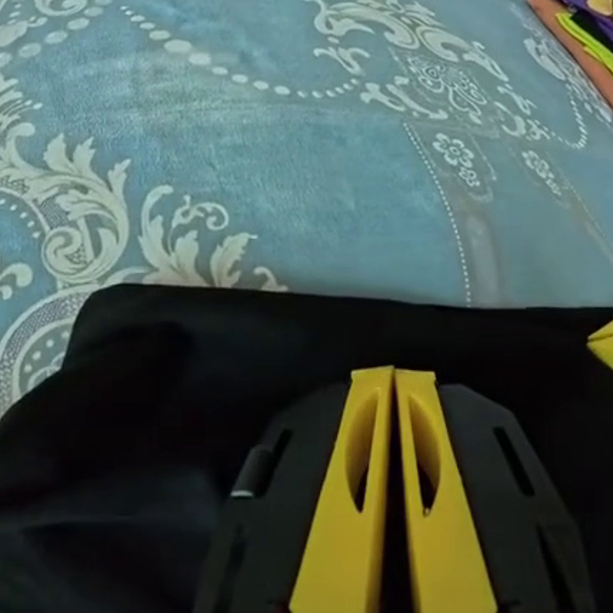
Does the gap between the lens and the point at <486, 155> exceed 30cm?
yes
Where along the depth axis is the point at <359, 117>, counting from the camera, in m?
0.396m
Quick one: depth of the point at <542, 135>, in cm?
52.8cm
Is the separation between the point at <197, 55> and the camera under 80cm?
yes
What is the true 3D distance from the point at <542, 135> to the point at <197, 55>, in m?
0.487m
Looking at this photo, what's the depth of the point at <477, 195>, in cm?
40.2cm
